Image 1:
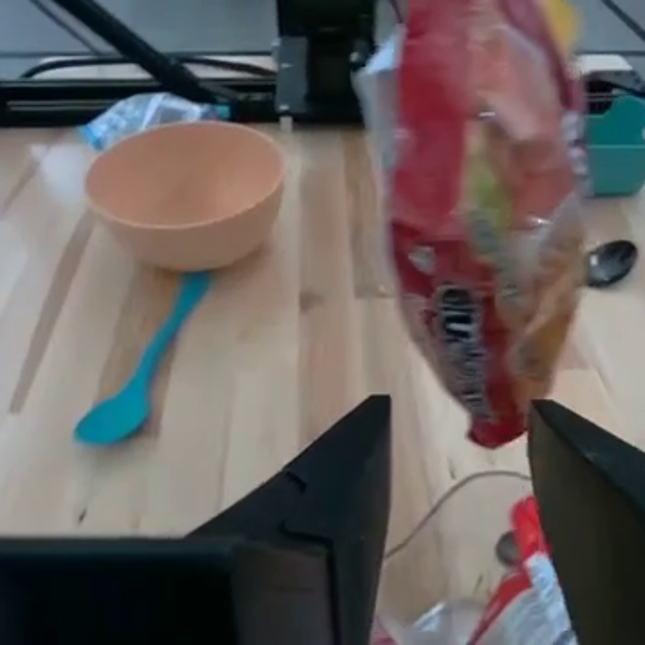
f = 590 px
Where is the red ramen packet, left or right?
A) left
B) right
B) right
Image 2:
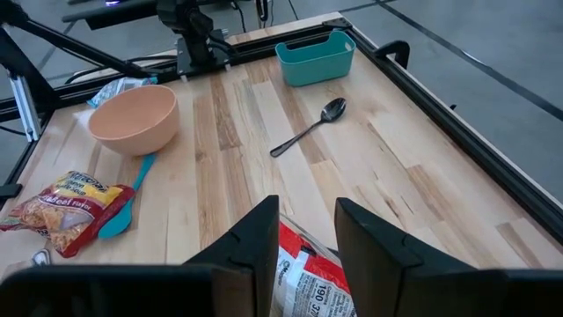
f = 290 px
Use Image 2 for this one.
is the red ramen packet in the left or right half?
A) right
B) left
B) left
